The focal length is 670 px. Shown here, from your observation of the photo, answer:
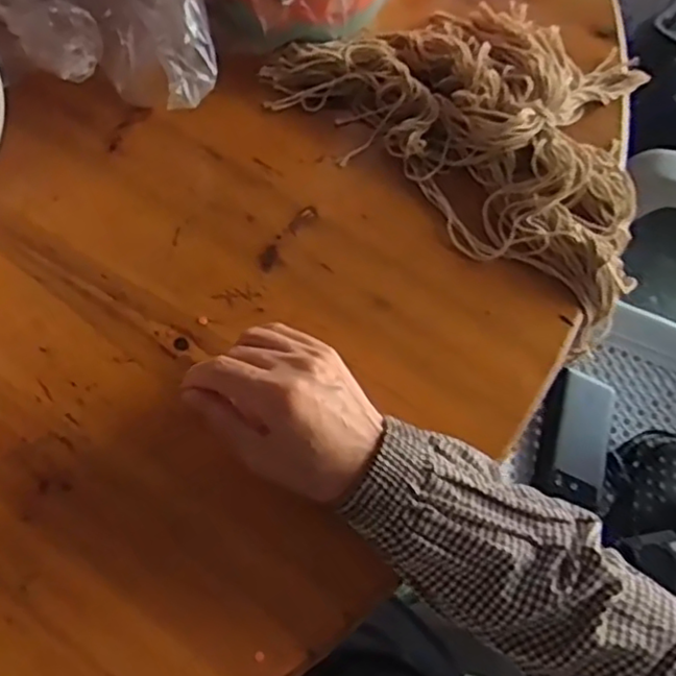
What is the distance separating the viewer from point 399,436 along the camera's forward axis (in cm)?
37.3

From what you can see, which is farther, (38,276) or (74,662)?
(38,276)

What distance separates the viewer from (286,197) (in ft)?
1.566

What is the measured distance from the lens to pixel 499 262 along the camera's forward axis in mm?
485

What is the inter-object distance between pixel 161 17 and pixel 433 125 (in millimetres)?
207

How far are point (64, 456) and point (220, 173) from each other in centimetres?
22.5

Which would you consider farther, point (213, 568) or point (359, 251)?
point (359, 251)

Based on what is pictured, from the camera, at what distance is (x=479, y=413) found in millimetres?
434

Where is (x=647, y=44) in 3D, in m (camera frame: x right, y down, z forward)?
(0.555, -0.544, 1.352)

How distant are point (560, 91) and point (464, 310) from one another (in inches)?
7.29

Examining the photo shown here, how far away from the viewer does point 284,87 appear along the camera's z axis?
1.670 feet

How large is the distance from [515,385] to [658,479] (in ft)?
1.697

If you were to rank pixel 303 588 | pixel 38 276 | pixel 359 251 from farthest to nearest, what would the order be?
pixel 359 251, pixel 38 276, pixel 303 588

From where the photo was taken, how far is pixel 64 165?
447mm

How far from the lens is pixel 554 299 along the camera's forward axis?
1.582ft

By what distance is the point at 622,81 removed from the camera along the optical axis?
0.557m

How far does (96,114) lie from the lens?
1.526 ft

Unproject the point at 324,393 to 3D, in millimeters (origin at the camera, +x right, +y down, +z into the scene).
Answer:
(-9, 28, 351)

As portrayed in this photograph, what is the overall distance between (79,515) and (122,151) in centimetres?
25.3

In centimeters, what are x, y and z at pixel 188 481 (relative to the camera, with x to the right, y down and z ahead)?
(-8.8, 8.3, 38.4)

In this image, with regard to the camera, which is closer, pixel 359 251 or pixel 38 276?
pixel 38 276

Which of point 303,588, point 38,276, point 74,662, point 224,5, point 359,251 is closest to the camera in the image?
point 74,662

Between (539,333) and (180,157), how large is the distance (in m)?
0.273
